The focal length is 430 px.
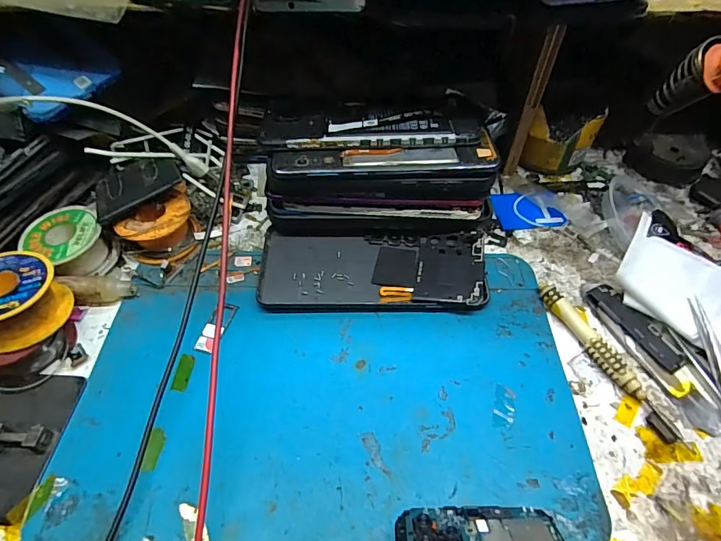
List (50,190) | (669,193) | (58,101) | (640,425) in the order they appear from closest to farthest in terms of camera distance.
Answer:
(640,425) < (58,101) < (50,190) < (669,193)

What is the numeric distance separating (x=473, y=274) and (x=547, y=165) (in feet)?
0.515

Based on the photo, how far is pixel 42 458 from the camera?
0.797 feet

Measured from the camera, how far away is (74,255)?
302 millimetres

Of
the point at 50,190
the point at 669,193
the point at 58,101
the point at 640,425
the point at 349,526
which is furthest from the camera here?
the point at 669,193

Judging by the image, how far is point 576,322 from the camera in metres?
0.289

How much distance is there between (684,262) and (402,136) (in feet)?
0.708

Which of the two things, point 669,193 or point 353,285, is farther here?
point 669,193

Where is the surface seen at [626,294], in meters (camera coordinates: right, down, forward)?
(0.188, 0.017, 0.300)

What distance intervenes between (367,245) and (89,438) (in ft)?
0.701

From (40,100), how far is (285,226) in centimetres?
18.2

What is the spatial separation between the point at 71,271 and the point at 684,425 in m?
0.413

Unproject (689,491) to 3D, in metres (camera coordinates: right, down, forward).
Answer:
(0.182, 0.122, 0.233)

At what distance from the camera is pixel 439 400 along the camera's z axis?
0.264 meters

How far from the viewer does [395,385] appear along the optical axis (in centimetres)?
27.0

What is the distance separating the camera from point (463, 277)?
30.4 centimetres

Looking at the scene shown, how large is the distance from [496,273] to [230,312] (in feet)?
0.640

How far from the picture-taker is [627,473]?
0.238 metres

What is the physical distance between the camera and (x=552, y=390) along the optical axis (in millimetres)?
267

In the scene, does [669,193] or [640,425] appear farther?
[669,193]

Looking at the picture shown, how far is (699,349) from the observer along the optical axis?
0.276 metres

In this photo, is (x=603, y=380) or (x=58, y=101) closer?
(x=603, y=380)

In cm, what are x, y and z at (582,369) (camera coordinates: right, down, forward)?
(14.5, 6.4, 27.7)
